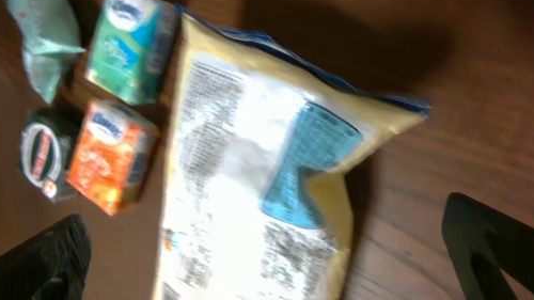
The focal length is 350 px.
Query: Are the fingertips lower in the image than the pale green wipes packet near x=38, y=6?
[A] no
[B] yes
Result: [B]
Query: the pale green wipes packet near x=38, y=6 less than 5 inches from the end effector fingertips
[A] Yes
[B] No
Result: [B]
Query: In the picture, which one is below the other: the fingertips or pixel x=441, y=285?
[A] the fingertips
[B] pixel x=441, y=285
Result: [B]
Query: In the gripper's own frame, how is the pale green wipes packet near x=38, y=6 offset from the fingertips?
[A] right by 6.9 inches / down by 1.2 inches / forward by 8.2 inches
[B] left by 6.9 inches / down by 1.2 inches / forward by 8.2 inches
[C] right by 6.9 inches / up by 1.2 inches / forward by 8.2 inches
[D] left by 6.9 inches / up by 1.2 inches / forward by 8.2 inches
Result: [D]
